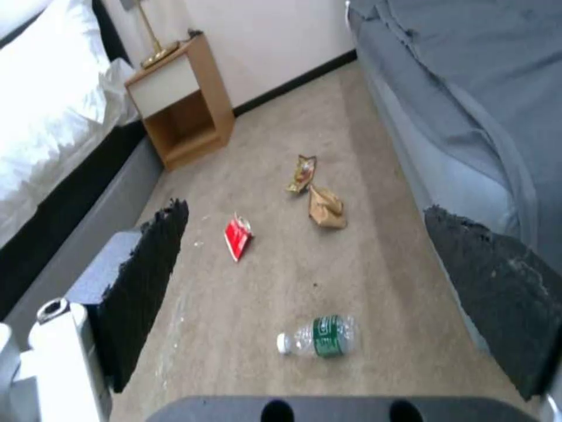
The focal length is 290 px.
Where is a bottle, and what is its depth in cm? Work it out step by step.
Position in the image: (331, 336)
Endpoints: (277, 343), (358, 332)
Size in the image = √((358 − 277)² + (343 − 332)²) = 82 px
Real size ≈ 18.4 cm
Distance = focal length × real size ÷ size in the image = 290 × 18.4 ÷ 82 = 65.1 cm
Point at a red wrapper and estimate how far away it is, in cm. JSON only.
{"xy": [239, 235], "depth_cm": 98.8}
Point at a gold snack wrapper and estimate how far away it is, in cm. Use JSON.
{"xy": [325, 206], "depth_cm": 87.4}
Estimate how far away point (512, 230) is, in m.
0.322
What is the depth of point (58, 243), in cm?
109.3
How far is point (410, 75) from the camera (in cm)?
58.2
